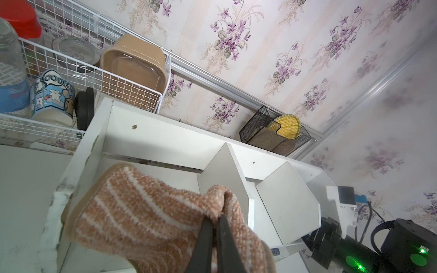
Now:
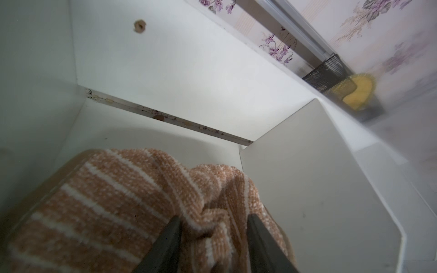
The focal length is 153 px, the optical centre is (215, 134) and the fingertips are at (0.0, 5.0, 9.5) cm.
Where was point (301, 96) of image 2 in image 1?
[217, 142]
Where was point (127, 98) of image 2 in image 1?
[125, 154]
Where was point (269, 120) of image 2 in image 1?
[206, 156]
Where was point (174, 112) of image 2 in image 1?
[154, 159]
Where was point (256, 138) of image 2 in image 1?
[204, 167]
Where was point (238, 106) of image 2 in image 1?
[187, 151]
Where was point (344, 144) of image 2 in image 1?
[239, 165]
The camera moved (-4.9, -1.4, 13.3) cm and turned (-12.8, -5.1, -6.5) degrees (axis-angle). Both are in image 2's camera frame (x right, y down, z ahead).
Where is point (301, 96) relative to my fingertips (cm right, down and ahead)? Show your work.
In image 1: (217, 142)
Lens distortion: small
Corrected for the turn = (217, 142) rotated by (12.8, 5.1, 6.5) degrees = (232, 109)
Shift in x = 232 − 301 = -69 px
Pixels from centre = 232 − 215 = 17 px
Depth = (focal length × move right − pixels from centre × move ahead) ÷ shift = (153 × (-4.9) − 17 × 13.3) ÷ (-69) = (-749.7 − 226.1) ÷ (-69) = -975.8 ÷ (-69) = 14.1 cm
Right of the camera ≈ 7.9 cm
Down from the camera ≈ -3.3 cm
From the fingertips = (right, down, depth) − fingertips = (7.9, -3.3, 14.1) − (0.0, 5.0, 9.5) = (7.9, -8.3, 4.6) cm
Between the fingers? no
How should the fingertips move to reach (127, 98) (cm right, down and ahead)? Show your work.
In image 1: (125, 154)
Lens distortion: small
Corrected for the turn = (125, 154) rotated by (12.8, 5.1, 6.5) degrees = (143, 110)
Shift in x = 143 − 127 = 16 px
Pixels from centre = 143 − 215 = -72 px
Depth = (focal length × move right − pixels from centre × move ahead) ÷ shift = (153 × (-4.9) − (-72) × 13.3) ÷ 16 = (-749.7 − (-957.6)) ÷ 16 = 207.9 ÷ 16 = 13.0 cm
Right of the camera ≈ -7.5 cm
Down from the camera ≈ -2.9 cm
From the fingertips = (right, down, depth) − fingertips = (-7.5, -2.9, 13.0) − (0.0, 5.0, 9.5) = (-7.5, -7.9, 3.5) cm
Between the fingers? no
